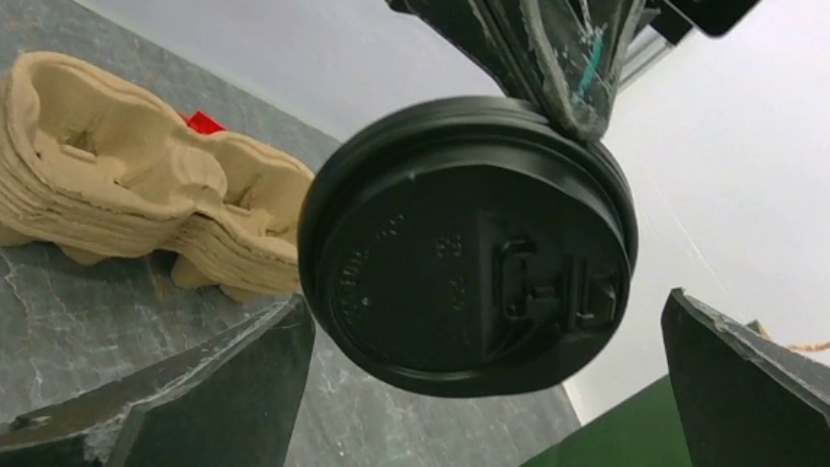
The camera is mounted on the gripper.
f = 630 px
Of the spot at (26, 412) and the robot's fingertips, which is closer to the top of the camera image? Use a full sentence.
The robot's fingertips are closer to the top edge than the spot at (26, 412).
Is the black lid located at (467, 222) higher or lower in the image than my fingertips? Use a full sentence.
In the image, the black lid located at (467, 222) appears higher than the fingertips.
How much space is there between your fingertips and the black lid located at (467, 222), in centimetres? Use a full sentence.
The separation between the fingertips and the black lid located at (467, 222) measures 2.2 cm.
